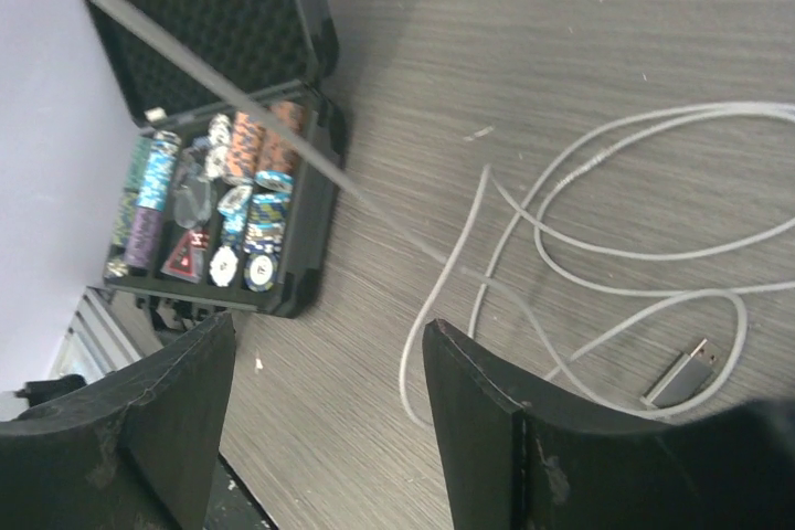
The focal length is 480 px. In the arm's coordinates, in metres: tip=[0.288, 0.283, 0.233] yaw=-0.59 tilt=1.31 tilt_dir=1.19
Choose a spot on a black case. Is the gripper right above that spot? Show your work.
Black case: at (265, 41)
Where the gripper would land: (535, 390)
Error right in the picture ≈ -0.179 m
Error up in the picture ≈ 0.339 m
Picture right, in the arm's axes = (cos(yaw), sin(yaw)) = (cos(-0.59), sin(-0.59)) = (0.831, -0.556)
Picture up, in the arm's axes = (-sin(yaw), cos(yaw)) = (0.556, 0.831)
Move = error right · picture right + error up · picture up = -0.179 · (0.831, -0.556) + 0.339 · (0.556, 0.831) = (0.040, 0.381) m
Target = tip + move = (0.288, 0.283) + (0.040, 0.381) = (0.328, 0.664) m
Distance to move = √(0.040² + 0.381²) = 0.383 m
Lined up (within 0.02 m)? 0.383 ≥ 0.02, so no
